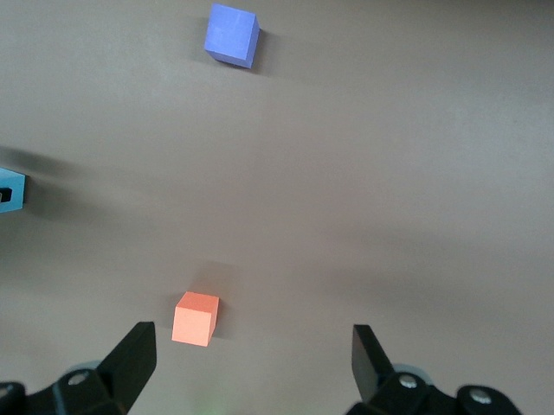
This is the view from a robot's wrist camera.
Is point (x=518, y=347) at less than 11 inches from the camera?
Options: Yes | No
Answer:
No
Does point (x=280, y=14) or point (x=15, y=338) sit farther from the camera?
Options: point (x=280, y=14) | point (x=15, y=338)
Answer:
point (x=15, y=338)
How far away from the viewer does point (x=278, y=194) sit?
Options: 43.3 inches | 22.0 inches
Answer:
22.0 inches
